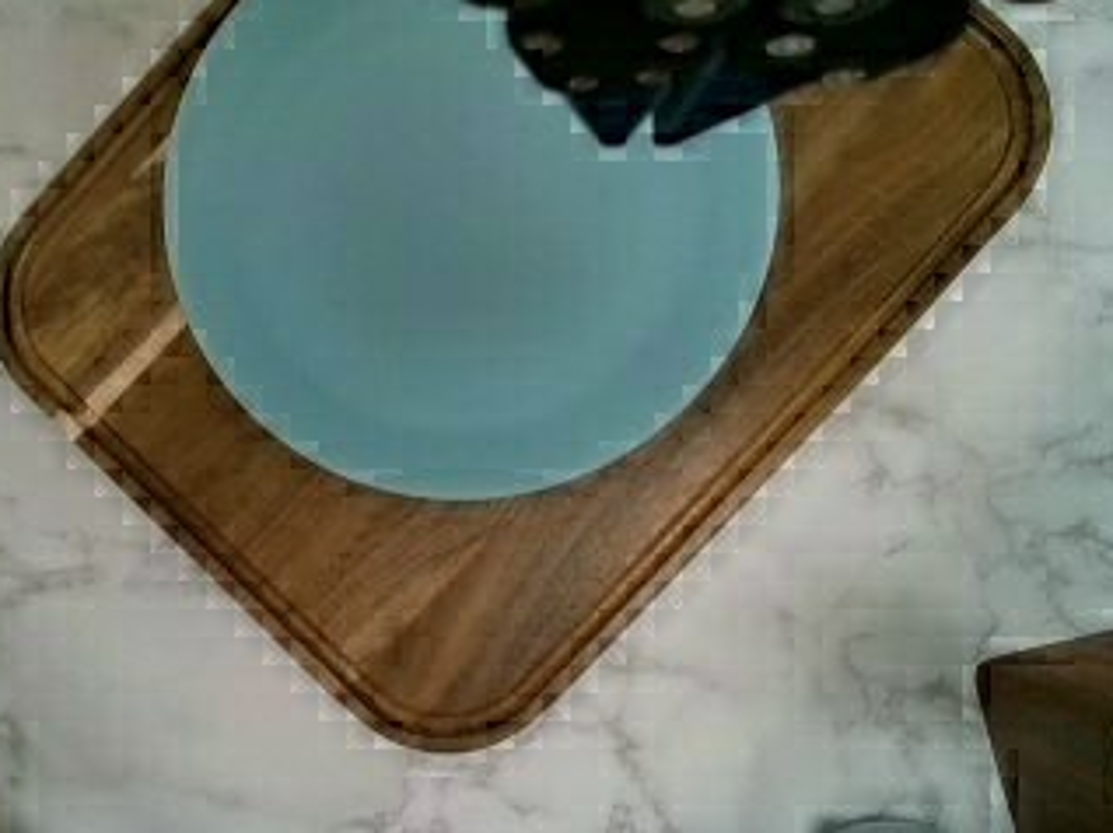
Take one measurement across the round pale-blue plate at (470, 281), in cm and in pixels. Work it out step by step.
Real span ≈ 24.6 cm
Edge pixels: (170, 151), (721, 357)
Span in pixels = sqrt((721 - 170)^2 + (357 - 151)^2) = 588 px
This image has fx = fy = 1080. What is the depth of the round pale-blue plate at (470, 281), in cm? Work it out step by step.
Depth = focal length * real span / span in pixels = 1080 * 24.6 / 588 = 45.2 cm
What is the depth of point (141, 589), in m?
0.482
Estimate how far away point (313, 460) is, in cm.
44.9
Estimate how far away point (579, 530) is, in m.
0.454
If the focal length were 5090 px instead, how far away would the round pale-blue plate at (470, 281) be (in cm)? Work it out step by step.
Depth = focal length * real span / span in pixels = 5090 * 24.6 / 588 = 212.9 cm
